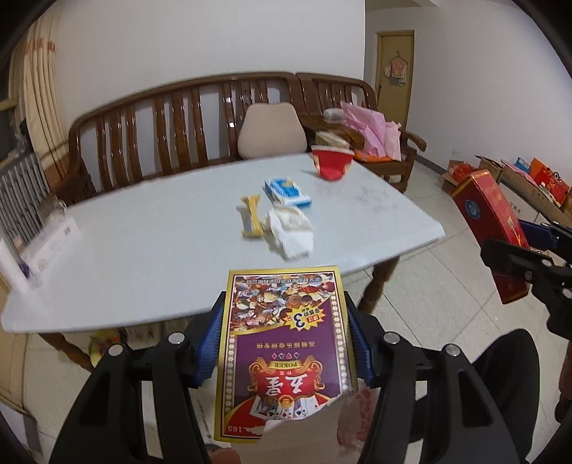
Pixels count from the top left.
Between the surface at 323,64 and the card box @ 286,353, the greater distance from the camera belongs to the surface at 323,64.
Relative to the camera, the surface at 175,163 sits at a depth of 4 feet.
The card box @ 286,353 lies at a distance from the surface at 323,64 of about 6 feet.
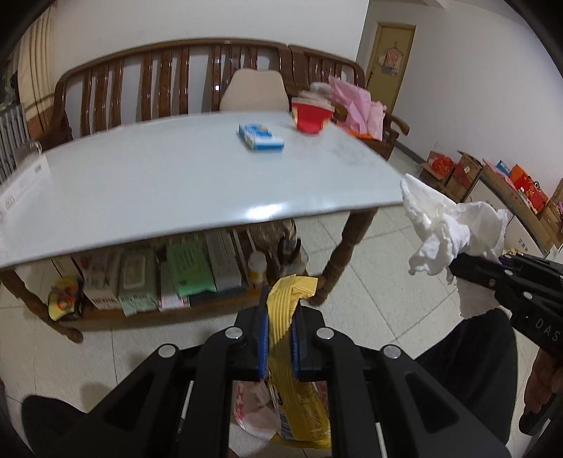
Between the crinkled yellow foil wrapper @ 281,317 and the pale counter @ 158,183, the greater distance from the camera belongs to the pale counter.
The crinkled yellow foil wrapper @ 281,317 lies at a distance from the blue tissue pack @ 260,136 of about 1 foot.
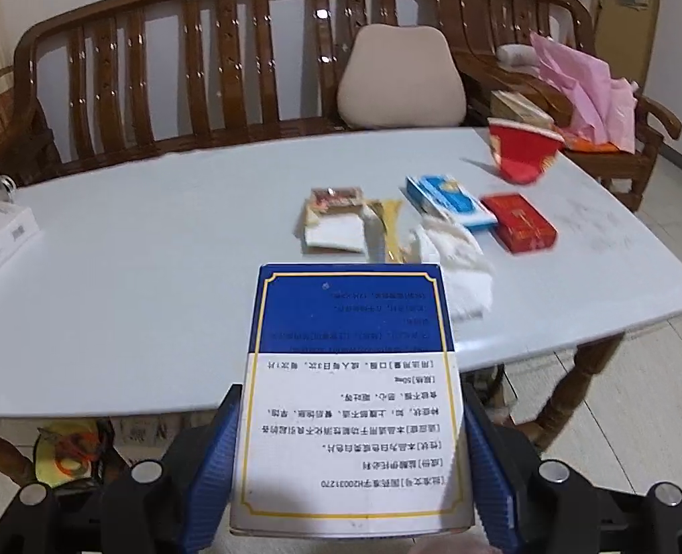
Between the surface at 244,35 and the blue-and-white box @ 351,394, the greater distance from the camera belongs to the surface at 244,35.
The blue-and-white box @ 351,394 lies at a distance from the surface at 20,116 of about 5 feet.
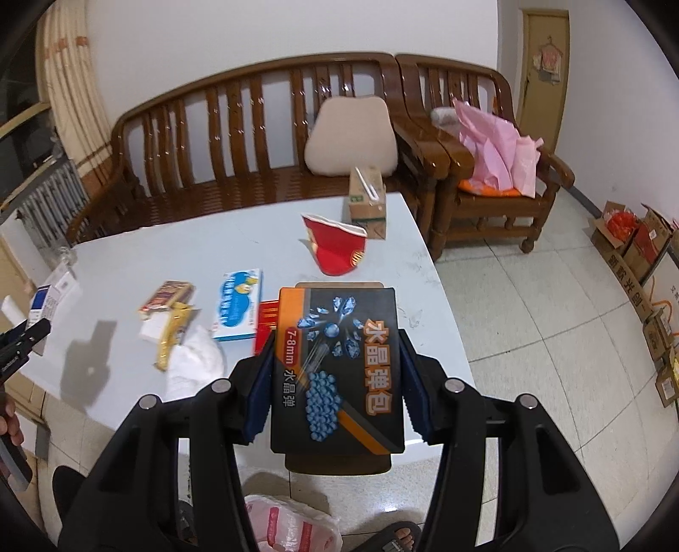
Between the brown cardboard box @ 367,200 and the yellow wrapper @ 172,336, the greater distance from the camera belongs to the brown cardboard box.
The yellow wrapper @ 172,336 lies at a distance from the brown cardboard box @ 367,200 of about 1 foot.
